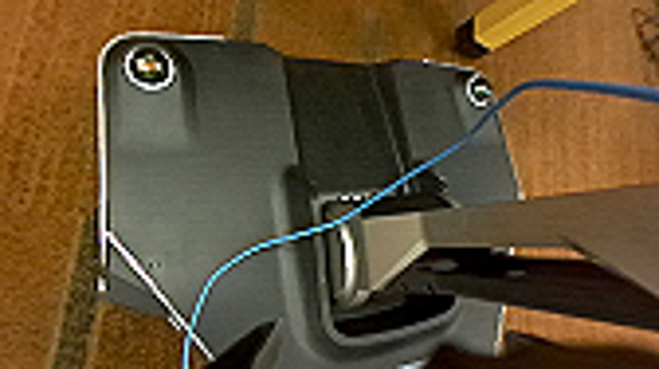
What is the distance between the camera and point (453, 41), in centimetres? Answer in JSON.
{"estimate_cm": 103.9}

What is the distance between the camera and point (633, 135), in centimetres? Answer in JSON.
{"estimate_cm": 142.3}

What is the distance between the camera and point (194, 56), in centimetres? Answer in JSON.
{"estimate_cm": 44.6}

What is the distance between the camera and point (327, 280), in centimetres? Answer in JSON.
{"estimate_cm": 40.6}

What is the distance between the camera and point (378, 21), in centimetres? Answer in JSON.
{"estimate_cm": 93.7}

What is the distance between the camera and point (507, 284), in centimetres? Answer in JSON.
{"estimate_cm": 24.6}

